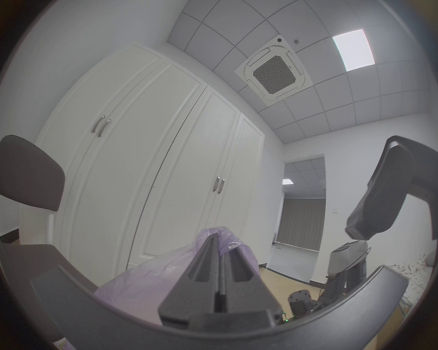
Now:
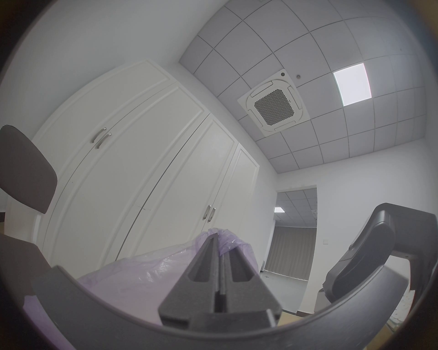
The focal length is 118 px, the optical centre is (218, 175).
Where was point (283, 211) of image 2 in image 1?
[292, 183]
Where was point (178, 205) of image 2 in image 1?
[187, 180]
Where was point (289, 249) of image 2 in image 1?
[299, 220]
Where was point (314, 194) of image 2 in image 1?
[321, 164]
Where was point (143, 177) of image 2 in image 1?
[149, 156]
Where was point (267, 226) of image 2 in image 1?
[276, 197]
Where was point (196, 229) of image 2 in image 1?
[208, 202]
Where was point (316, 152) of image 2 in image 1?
[321, 120]
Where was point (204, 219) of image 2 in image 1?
[214, 191]
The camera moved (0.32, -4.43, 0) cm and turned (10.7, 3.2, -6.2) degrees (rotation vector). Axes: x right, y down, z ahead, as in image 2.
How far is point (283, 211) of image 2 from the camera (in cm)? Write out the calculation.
Match in image 1: (292, 183)
Lens distortion: too large to triangulate
Depth by eye ≈ 474.0 cm
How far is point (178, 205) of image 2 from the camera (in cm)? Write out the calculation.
Match in image 1: (187, 180)
Lens distortion: small
With the camera's turn undone = (187, 180) rotated by (-10.7, -3.2, 6.2) degrees = (177, 199)
Parallax in y = 199 - 205 = -6 px, too small to triangulate
Depth by eye ≈ 67.2 cm
